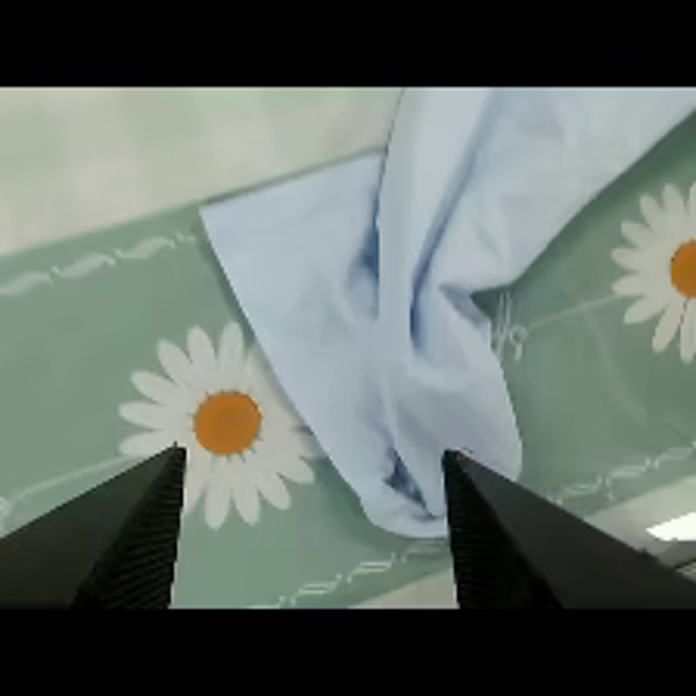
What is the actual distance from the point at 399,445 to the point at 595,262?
0.566 feet

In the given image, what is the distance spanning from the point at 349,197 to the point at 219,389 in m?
0.137

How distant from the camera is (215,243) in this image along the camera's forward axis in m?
0.425

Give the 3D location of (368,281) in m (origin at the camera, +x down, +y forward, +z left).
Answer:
(-0.047, 0.443, -0.026)

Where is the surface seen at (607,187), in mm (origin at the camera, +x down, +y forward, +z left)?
(-110, 475, -180)

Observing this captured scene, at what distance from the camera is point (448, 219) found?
0.444 metres

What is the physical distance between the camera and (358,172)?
445 mm

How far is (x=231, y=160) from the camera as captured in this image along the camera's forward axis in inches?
16.99

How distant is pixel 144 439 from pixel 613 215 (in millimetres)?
320

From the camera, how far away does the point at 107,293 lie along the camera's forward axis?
16.29 inches

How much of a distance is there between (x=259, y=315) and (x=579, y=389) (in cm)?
20.5

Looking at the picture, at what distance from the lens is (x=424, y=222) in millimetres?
438

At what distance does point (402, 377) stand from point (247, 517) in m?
0.121

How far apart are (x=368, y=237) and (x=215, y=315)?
0.101 metres

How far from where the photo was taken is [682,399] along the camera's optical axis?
48.1 centimetres

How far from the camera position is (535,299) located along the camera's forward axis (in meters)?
0.462

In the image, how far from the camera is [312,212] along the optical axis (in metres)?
0.438

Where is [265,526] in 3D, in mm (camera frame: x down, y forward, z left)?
(95, 424, 33)
